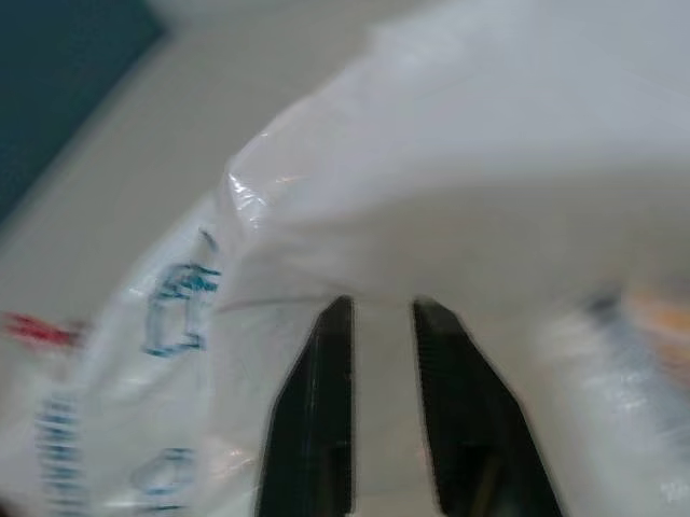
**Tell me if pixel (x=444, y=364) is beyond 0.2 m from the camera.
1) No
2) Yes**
1) No

